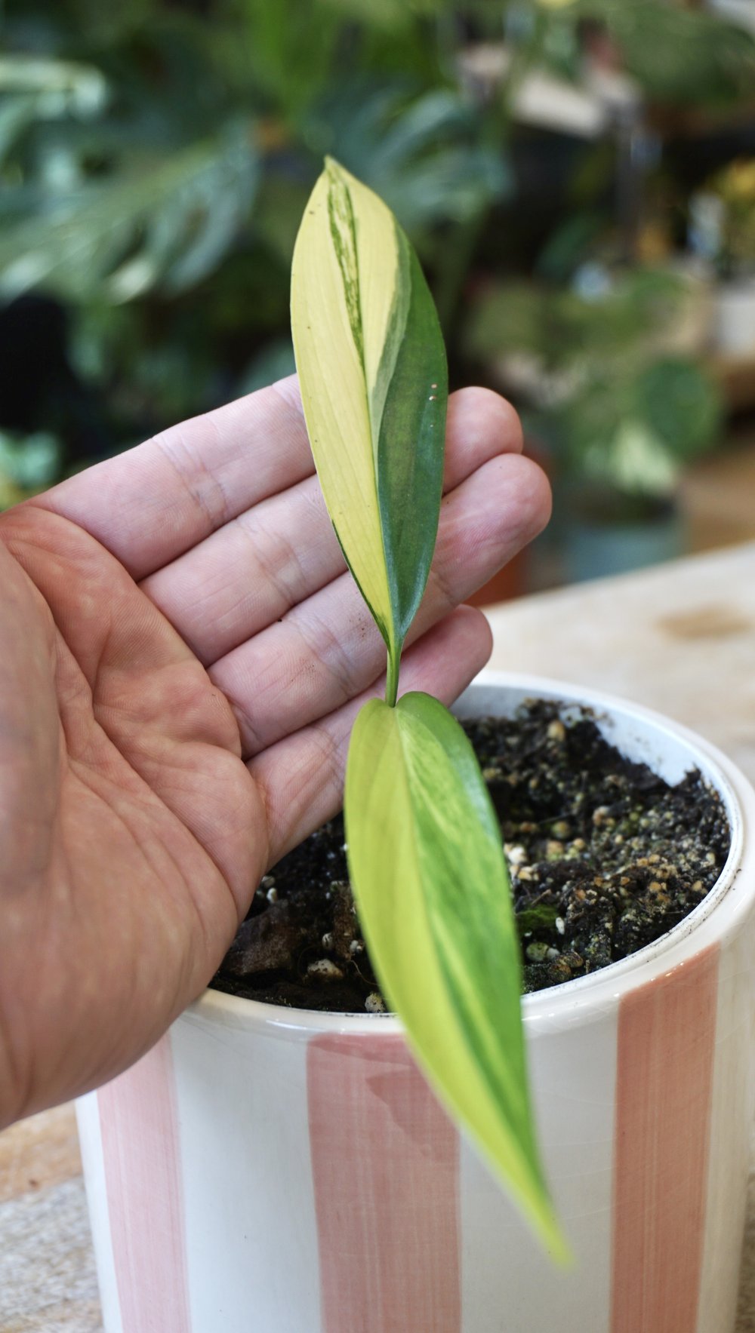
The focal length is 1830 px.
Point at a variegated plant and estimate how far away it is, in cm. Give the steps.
Pixel: (411, 736)
Endpoints: (331, 160), (555, 1248)
Size in pixels = √((555 - 331)² + (1248 - 160)²) = 1111 px
Actual size ≈ 21.7 cm
Depth = focal length · actual size / size in pixels = 1830 · 21.7 / 1111 = 35.7 cm
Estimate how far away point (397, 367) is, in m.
0.406
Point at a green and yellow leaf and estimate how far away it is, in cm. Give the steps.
Pixel: (445, 926)
Endpoints: (380, 701), (553, 1253)
Size in pixels = √((553 - 380)² + (1253 - 701)²) = 578 px
Actual size ≈ 9.9 cm
Depth = focal length · actual size / size in pixels = 1830 · 9.9 / 578 = 31.3 cm
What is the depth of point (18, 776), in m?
0.350
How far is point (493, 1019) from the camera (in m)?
0.296
